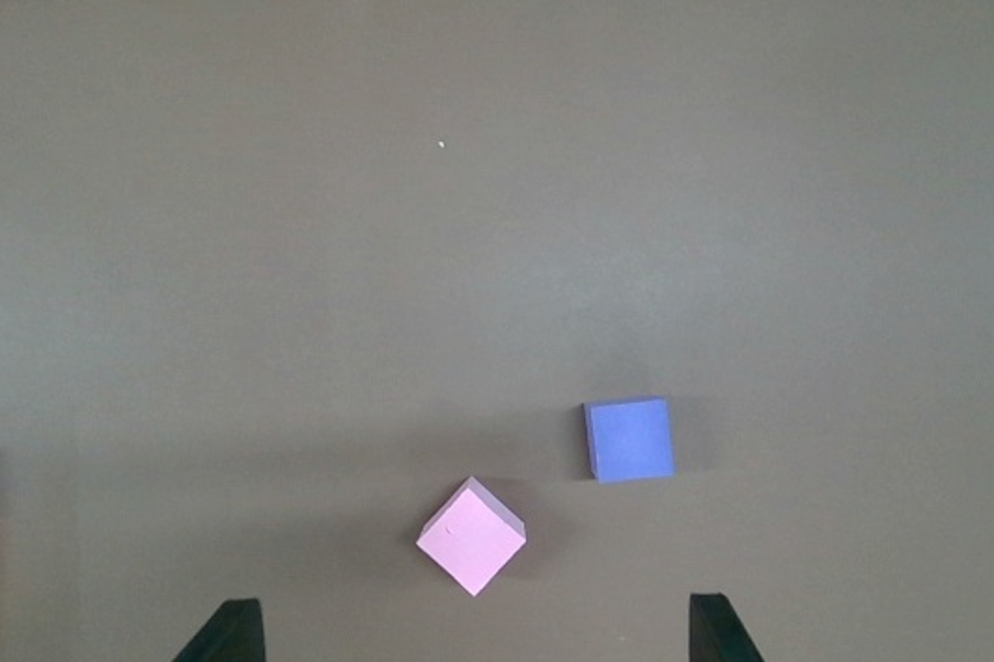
The remaining forward travel before the fingers are even with the pink block at (472, 537) is 0.38 meters.
Moving straight along its axis, the tool tip reaches the level of the purple cube at (629, 441) after 0.39 meters.
The side-to-side move that centers the gripper on the purple cube at (629, 441) is 0.10 meters to the right.
